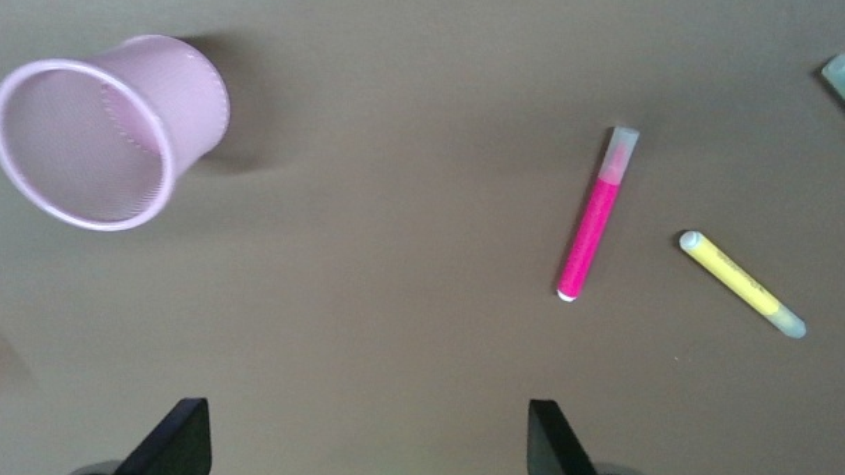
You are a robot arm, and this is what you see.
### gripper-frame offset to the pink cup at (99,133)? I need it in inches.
Left: 7.1 inches, up: 4.2 inches and forward: 7.2 inches

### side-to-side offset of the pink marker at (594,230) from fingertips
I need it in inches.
Right: 5.6 inches

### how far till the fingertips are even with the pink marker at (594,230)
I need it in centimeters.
About 21.6 centimeters

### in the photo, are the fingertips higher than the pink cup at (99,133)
No

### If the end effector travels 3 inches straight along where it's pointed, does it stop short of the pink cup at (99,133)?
Yes

